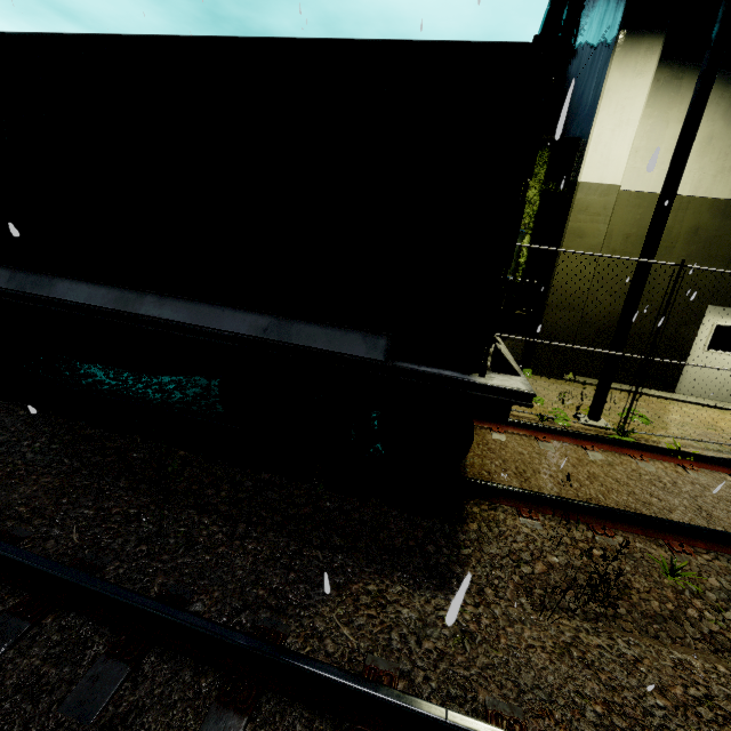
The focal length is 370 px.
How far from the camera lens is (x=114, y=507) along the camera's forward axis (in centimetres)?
329

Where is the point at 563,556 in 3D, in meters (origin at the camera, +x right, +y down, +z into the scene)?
(1.84, 1.77, 3.39)

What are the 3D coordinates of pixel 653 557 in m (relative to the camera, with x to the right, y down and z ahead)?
(2.62, 1.75, 3.32)

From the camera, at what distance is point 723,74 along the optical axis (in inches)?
331

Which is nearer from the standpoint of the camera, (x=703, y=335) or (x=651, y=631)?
(x=651, y=631)

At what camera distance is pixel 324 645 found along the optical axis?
7.55ft

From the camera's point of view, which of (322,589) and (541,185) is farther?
(541,185)

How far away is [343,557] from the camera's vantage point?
3145 millimetres

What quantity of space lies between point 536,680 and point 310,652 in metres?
1.44

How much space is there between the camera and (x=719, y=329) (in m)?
9.70

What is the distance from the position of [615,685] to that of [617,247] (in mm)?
10314

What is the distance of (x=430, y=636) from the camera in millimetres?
2494

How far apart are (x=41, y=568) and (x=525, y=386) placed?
151 inches

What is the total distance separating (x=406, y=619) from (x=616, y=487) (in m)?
3.60

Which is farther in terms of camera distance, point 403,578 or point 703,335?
point 703,335

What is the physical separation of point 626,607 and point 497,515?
1.18 m

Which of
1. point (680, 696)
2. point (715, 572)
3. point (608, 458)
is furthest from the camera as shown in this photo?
point (608, 458)

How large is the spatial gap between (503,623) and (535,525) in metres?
1.23

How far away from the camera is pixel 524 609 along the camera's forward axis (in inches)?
114

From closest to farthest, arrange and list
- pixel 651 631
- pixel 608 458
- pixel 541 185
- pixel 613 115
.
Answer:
1. pixel 651 631
2. pixel 608 458
3. pixel 613 115
4. pixel 541 185

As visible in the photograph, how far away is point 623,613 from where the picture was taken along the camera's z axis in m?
2.95

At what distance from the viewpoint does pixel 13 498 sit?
318 centimetres

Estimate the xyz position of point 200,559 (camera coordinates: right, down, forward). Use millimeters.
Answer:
(-1285, 1507, 2846)
